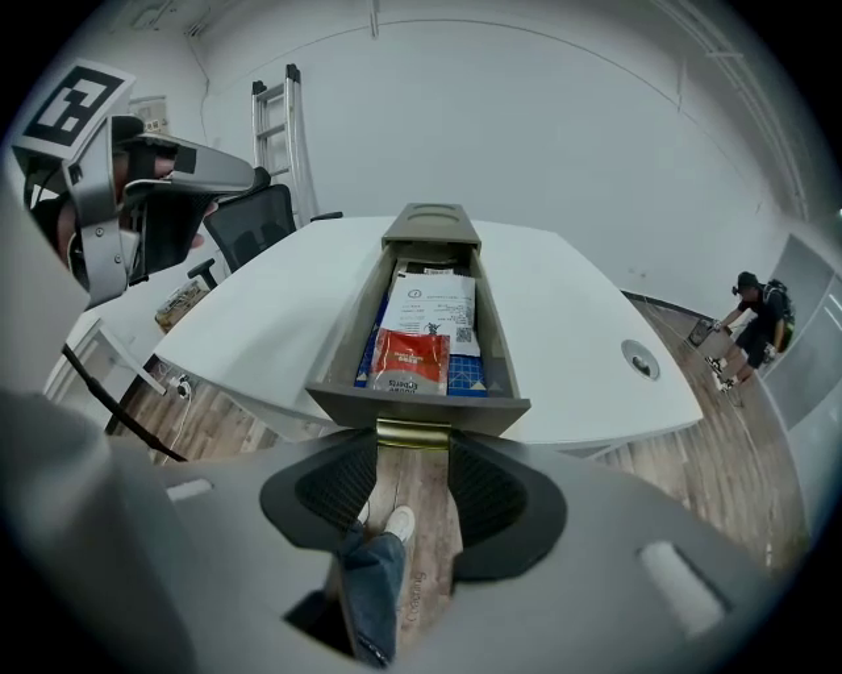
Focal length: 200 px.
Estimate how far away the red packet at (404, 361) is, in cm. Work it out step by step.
True span ≈ 5.4 cm
Endpoints: (373, 358), (447, 367)
Span in pixels = sqrt((447 - 373)^2 + (367 - 358)^2) = 75 px
Distance from the camera = focal length * true span / span in pixels = 200 * 5.4 / 75 = 14.4 cm
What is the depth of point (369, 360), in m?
0.146
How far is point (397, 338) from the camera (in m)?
0.146
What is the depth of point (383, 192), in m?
1.446
